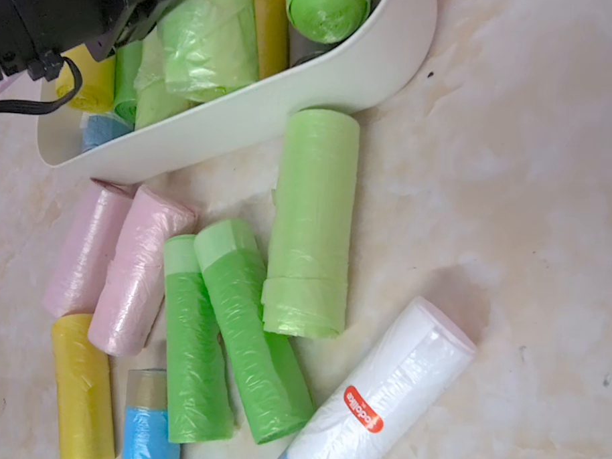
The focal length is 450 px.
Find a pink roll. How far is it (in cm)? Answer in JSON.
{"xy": [129, 305], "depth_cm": 38.0}
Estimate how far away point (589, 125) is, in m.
0.240
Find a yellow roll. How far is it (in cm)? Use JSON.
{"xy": [80, 361], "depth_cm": 41.4}
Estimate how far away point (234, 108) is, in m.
0.297
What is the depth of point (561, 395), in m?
0.233
